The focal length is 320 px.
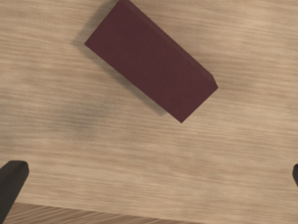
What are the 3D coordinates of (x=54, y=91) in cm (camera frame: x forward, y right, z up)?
(25.2, -7.3, 1.6)

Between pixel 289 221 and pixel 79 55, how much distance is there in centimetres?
24.1

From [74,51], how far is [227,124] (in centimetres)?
13.2

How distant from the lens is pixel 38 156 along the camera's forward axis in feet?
0.914

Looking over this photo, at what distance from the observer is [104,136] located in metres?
0.269

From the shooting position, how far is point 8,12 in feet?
0.746

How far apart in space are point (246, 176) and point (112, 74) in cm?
14.6

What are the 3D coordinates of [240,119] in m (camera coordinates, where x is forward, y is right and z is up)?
(0.258, 0.074, -0.006)

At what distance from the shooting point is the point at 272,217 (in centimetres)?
30.1

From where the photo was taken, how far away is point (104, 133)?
0.267m

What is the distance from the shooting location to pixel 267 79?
243mm

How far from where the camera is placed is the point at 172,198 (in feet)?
0.965

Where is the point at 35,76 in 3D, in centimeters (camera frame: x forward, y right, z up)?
(24.7, -8.6, 2.7)

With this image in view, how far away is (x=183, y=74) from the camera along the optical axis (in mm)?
215

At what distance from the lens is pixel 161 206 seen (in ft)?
0.979
